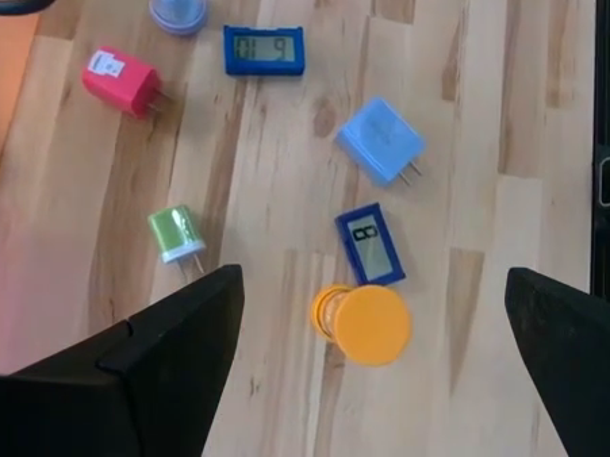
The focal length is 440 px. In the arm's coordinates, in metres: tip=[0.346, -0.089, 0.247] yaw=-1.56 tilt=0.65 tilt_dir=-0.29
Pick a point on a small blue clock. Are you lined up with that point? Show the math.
Small blue clock: pixel (264, 52)
Spot straight below the gripper: (281, 323)
Gap right in the picture ≈ -0.024 m
Gap up in the picture ≈ 0.205 m
Picture right, in the arm's axes = (cos(yaw), sin(yaw)) = (cos(-1.56), sin(-1.56)) = (0.011, -1.000)
Picture up, in the arm's axes = (-sin(yaw), cos(yaw)) = (1.000, 0.011)
Move = gap right × picture right + gap up × picture up = -0.024 × (0.011, -1.000) + 0.205 × (1.000, 0.011) = (0.205, 0.026) m
Target = tip + move = (0.346, -0.089) + (0.205, 0.026) = (0.551, -0.063) m
Length of the move = √(0.205² + 0.026²) = 0.207 m
Lined up (within 0.02 m)? 0.207 ≥ 0.02, so no
